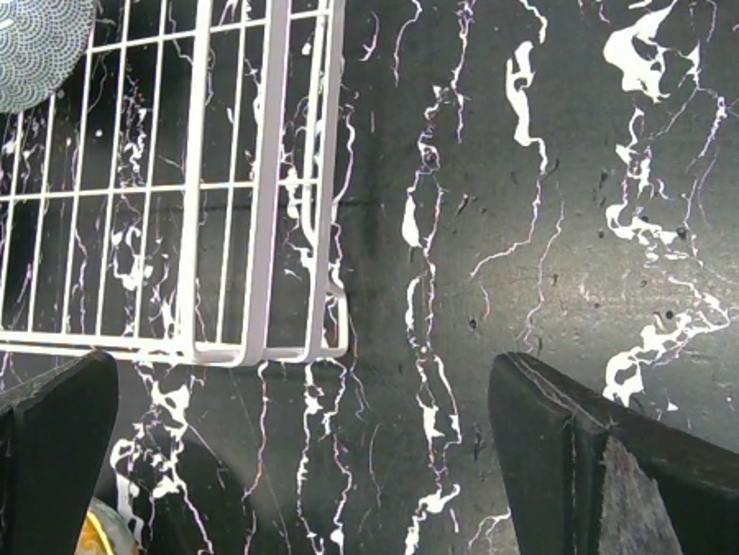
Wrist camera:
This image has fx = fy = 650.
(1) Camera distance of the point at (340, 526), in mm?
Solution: 333 mm
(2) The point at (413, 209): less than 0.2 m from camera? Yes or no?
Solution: No
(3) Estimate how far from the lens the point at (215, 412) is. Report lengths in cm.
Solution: 36.6 cm
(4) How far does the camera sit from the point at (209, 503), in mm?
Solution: 362 mm
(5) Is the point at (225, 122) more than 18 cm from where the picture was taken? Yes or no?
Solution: Yes
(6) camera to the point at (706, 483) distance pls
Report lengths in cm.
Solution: 7.3 cm
